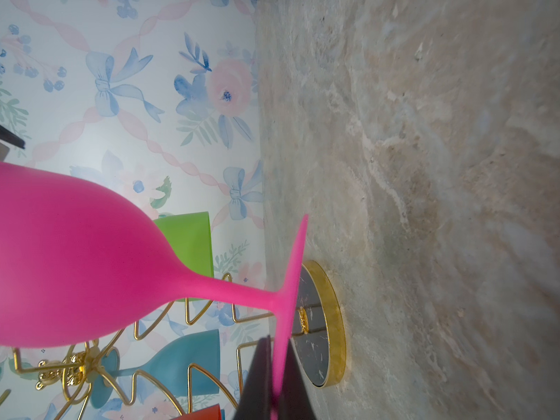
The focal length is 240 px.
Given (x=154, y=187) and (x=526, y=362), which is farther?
(x=154, y=187)

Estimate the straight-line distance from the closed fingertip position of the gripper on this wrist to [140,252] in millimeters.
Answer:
68

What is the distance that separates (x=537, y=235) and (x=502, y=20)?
94 mm

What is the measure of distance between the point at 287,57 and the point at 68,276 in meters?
0.424

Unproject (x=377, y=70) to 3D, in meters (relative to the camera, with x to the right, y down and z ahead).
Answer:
(0.080, -0.107, 0.198)

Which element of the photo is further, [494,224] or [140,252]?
[494,224]

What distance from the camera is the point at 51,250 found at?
0.086m

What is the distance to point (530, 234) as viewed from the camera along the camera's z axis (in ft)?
0.356

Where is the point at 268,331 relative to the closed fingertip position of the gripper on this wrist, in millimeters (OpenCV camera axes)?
(-34, 300, 625)

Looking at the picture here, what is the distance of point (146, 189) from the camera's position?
61.9 centimetres

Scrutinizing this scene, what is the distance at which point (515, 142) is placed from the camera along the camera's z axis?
0.370 feet

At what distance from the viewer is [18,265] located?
0.271 ft

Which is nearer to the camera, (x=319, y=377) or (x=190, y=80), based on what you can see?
(x=319, y=377)

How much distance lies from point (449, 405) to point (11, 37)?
94.4 centimetres

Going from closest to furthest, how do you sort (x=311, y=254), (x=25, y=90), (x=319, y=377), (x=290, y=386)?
1. (x=290, y=386)
2. (x=319, y=377)
3. (x=311, y=254)
4. (x=25, y=90)

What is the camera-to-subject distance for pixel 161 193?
62.9 centimetres

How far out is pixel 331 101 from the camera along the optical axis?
0.271 m

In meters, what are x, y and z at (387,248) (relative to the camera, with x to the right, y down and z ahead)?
(0.088, 0.030, 0.196)

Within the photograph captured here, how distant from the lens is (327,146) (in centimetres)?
28.5

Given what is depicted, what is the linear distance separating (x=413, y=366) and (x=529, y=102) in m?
0.167

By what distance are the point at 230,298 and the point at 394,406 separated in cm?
18.9

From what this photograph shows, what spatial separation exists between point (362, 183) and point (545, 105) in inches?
4.98

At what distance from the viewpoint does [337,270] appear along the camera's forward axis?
0.276m

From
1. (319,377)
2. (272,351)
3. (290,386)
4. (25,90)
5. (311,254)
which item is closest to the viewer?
(290,386)

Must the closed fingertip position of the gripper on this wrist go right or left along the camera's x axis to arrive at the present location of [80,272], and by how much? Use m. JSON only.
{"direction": "left", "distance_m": 0.074}

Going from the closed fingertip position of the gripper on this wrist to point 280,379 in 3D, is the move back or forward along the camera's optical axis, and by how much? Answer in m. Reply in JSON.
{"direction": "back", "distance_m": 0.024}

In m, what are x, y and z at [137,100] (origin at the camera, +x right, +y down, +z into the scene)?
(-0.368, -0.263, 0.602)
